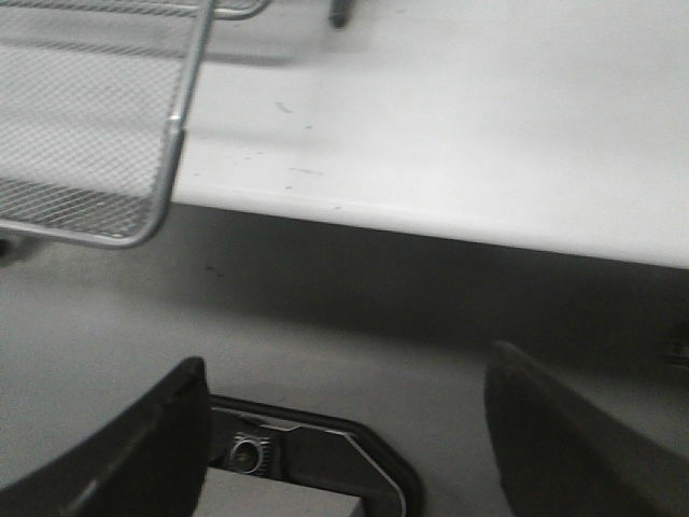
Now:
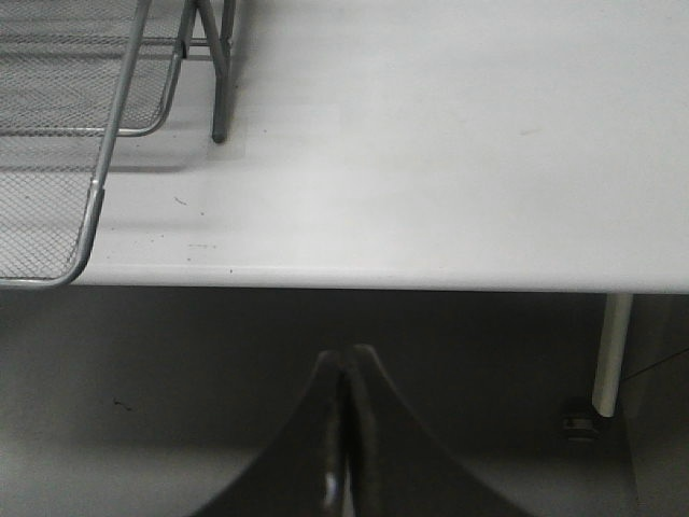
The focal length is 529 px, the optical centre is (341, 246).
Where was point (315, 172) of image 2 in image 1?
[463, 81]
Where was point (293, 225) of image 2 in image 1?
[425, 155]
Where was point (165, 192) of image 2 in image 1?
[266, 93]
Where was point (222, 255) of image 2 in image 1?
[331, 186]
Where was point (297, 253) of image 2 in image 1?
[427, 194]
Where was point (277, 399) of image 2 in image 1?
[364, 286]
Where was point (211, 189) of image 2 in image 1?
[323, 93]
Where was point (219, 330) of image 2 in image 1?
hidden
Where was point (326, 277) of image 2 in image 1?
[462, 231]
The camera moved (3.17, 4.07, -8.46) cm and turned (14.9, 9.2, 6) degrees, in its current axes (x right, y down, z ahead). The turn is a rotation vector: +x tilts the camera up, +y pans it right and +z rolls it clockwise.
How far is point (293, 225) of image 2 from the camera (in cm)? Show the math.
In image 1: (425, 155)
Lens distortion: small
Corrected for the turn = (425, 155) rotated by (-14.9, -9.2, -6) degrees = (336, 290)
Disparity in y = 290 - 225 = 65 px
Pixels from centre = 290 - 246 = 44 px
Depth = (focal length × move down - pixels from centre × move ahead) / disparity = (529 × 4.07 - 44 × (-8.46)) / 65 = (2153.03 - (-372.24)) / 65 = 2525.27 / 65 = 38.9 cm
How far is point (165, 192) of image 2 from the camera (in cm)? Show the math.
In image 1: (266, 93)
Lens distortion: small
Corrected for the turn = (266, 93) rotated by (-14.9, -9.2, -6) degrees = (172, 245)
Disparity in y = 245 - 192 = 53 px
Pixels from centre = 245 - 246 = -1 px
Depth = (focal length × move down - pixels from centre × move ahead) / disparity = (529 × 4.07 - (-1) × (-8.46)) / 53 = (2153.03 - 8.46) / 53 = 2144.57 / 53 = 40.5 cm
